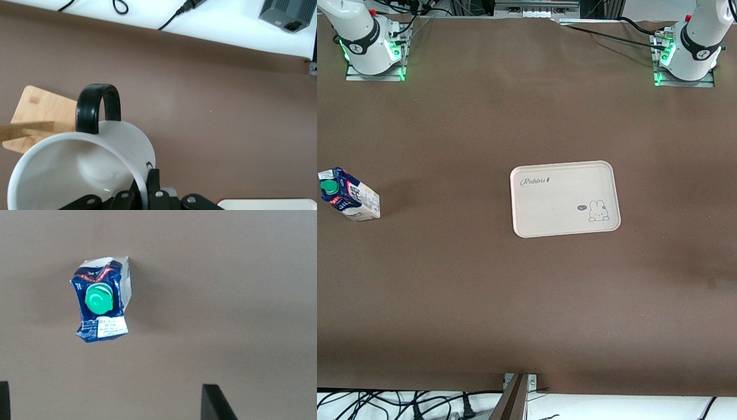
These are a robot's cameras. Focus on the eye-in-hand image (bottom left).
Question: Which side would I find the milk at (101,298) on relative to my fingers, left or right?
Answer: Left.

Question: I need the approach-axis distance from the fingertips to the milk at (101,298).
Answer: 19.0 centimeters.

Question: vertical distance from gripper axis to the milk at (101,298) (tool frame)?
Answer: Up by 1.1 centimeters.

